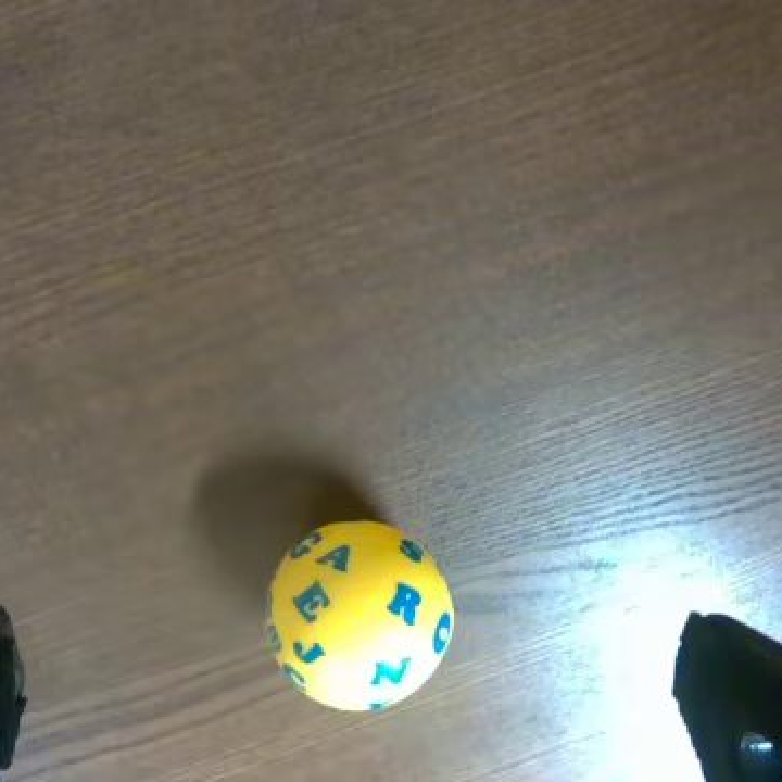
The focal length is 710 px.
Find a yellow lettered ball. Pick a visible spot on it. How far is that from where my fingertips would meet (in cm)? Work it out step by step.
Where the fingertips would meet: pixel (355, 647), depth ≈ 9.5 cm
Yellow lettered ball: pixel (359, 609), depth ≈ 22.7 cm
Forward = object depth - fingertip depth = 22.7 - 9.5 = 13.2 cm
Right of the fingertips ≈ 0.1 cm
Down from the fingertips ≈ 3.6 cm
Straight-line distance = sqrt(forward^2 + right^2 + down^2) = sqrt(13.2^2 + 0.1^2 + 3.6^2) = 13.7 cm
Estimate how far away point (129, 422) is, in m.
0.270
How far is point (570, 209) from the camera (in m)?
0.275
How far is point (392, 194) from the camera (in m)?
0.267
